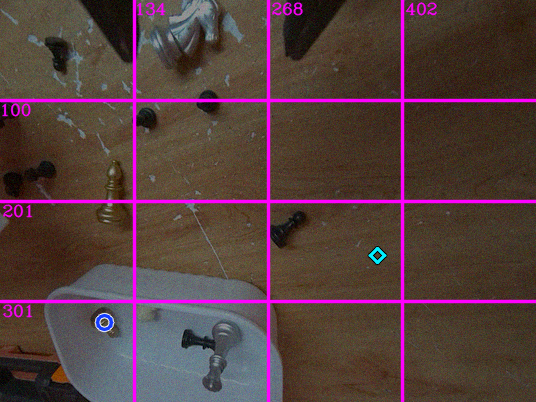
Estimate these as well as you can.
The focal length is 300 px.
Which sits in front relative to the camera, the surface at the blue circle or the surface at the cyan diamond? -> The surface at the cyan diamond
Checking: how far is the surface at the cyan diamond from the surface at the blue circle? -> About 30.4 centimetres
